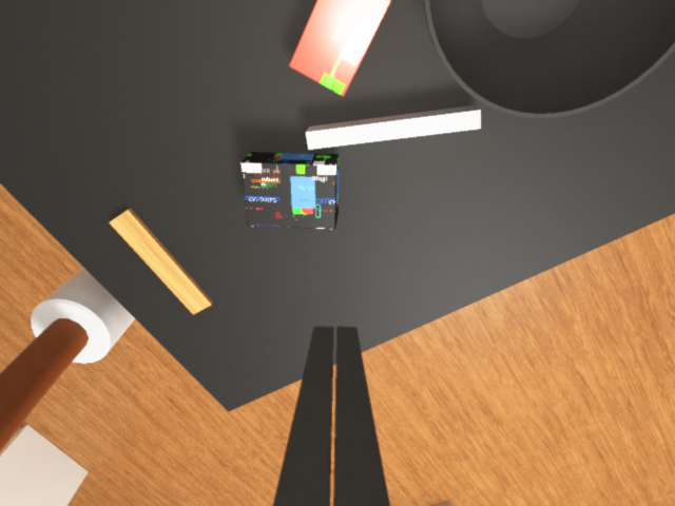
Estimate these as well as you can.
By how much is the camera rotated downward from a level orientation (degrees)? roughly 62°
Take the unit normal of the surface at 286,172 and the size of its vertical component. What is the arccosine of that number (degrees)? roughly 0°
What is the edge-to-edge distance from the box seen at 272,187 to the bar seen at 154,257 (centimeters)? roughly 10.7 cm
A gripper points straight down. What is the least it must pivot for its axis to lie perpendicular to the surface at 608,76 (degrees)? roughly 70°
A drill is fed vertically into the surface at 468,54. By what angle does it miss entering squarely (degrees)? roughly 47°
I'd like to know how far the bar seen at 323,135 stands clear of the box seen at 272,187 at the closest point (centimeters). roughly 0.9 cm
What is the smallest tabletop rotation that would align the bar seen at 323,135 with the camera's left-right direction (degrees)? roughly 8°
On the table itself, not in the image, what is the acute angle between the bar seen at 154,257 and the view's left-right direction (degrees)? roughly 58°
